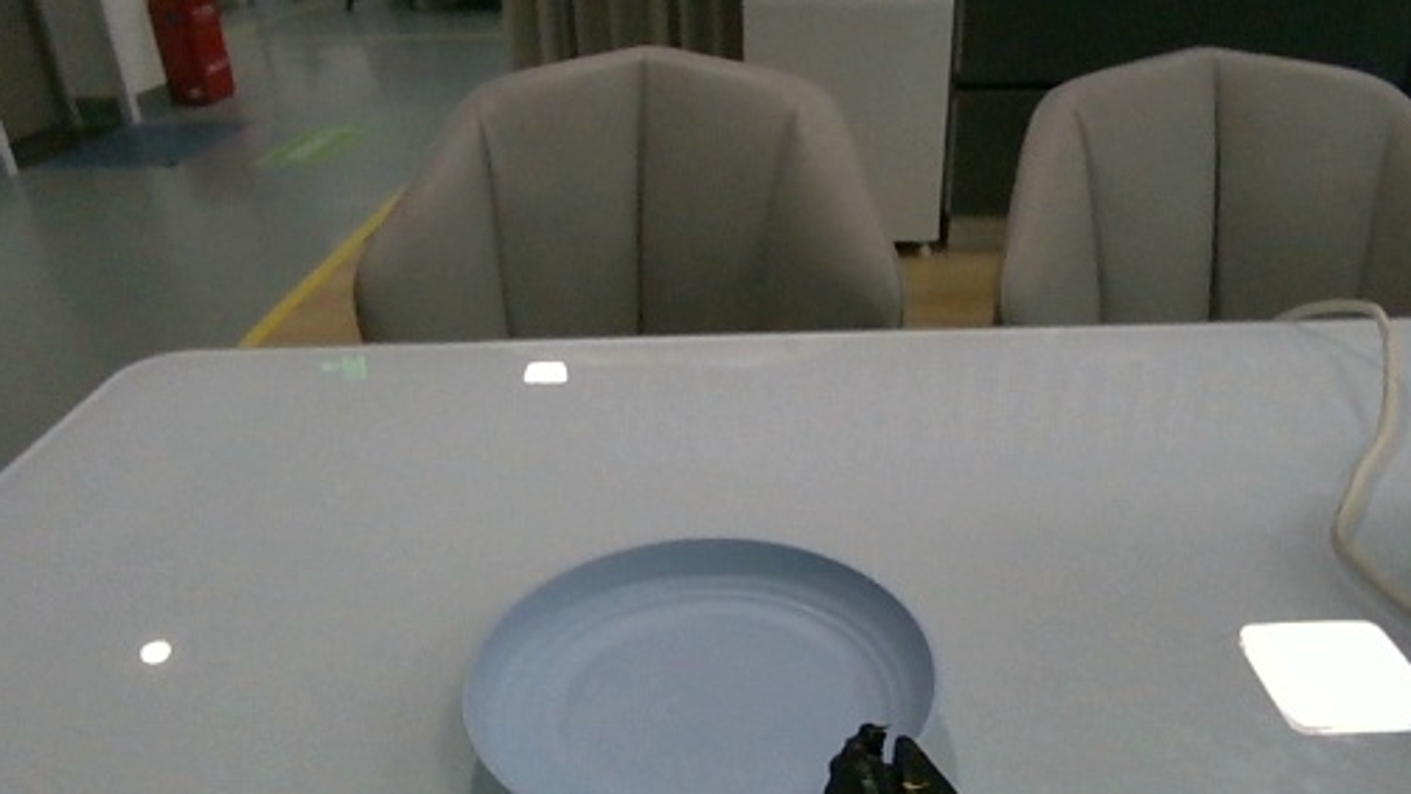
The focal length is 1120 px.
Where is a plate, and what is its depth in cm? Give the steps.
Pixel: (666, 700)
Edges: (464, 695), (932, 695)
Span in the image = 932 - 464 = 468 px
Physical span ≈ 19.3 cm
Depth = focal length × physical span / span in the image = 1120 × 19.3 / 468 = 46.2 cm
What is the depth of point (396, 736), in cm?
47.2
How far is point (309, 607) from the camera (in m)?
0.559
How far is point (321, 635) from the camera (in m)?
0.537
